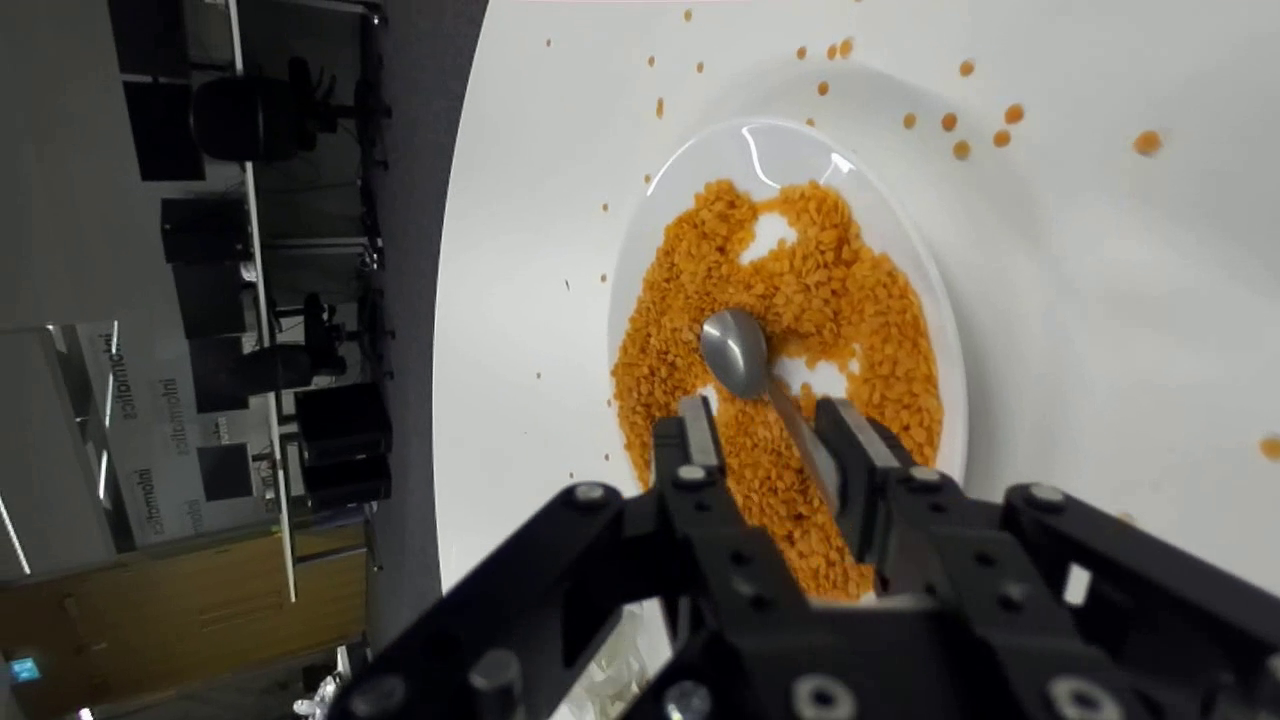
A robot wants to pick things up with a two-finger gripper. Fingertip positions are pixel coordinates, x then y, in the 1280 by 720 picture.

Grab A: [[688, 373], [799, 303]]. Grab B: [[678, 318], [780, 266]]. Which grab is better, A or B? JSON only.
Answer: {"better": "A", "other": "slips"}

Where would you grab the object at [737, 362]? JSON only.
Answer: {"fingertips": [[705, 370], [783, 333]]}

